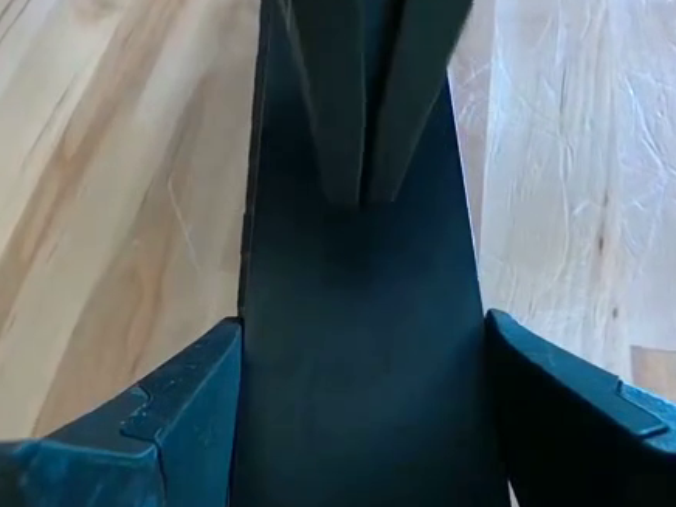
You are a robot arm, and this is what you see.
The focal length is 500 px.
The depth gap between the spot at pixel x=546, y=348 and the farther spot at pixel x=631, y=51 is 11cm.
